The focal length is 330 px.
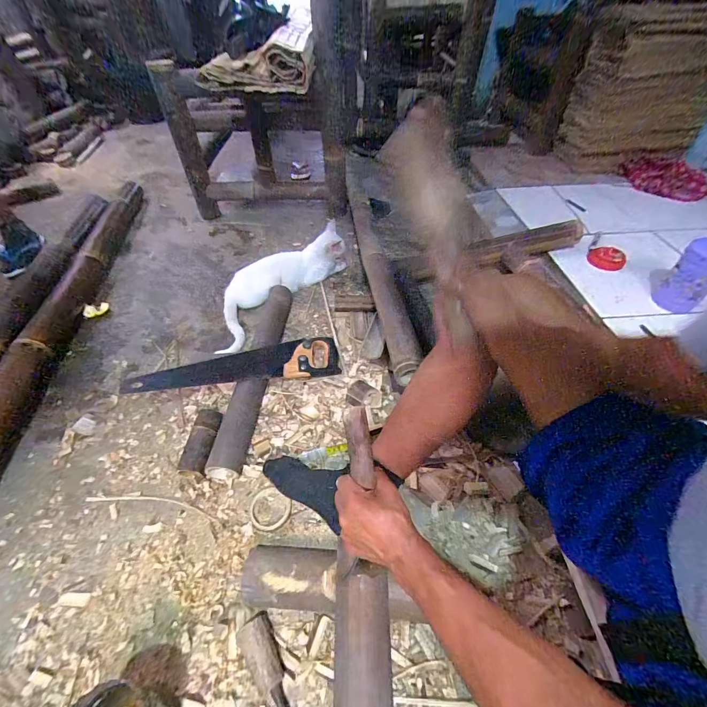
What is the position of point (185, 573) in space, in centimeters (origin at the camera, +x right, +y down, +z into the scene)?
(-27.3, 35.8, 54.3)

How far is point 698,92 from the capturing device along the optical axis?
1.057 metres

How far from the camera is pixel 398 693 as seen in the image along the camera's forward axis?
0.455m

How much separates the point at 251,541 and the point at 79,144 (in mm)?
1965

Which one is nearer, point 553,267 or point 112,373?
point 112,373

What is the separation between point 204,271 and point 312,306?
396mm

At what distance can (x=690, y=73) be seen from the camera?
0.986 meters

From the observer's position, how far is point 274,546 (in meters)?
0.578

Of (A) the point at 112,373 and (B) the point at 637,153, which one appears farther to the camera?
(B) the point at 637,153

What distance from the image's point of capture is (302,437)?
711 millimetres

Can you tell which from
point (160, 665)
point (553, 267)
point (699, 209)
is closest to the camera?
point (160, 665)

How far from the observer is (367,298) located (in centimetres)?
96.5

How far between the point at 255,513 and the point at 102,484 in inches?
12.36

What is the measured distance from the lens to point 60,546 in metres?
0.573

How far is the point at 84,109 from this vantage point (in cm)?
155.1

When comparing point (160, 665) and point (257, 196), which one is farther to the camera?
point (257, 196)

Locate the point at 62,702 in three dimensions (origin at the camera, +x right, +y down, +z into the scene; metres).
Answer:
(-0.394, 0.472, 0.451)

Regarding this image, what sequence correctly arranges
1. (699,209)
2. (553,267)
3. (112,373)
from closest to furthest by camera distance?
(112,373), (553,267), (699,209)

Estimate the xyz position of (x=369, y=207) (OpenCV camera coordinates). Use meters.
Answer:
(0.058, -0.519, 1.182)

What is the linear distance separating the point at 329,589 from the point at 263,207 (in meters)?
1.274

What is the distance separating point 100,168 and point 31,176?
0.390m

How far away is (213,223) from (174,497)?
0.972 meters

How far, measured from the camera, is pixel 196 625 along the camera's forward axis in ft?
1.646
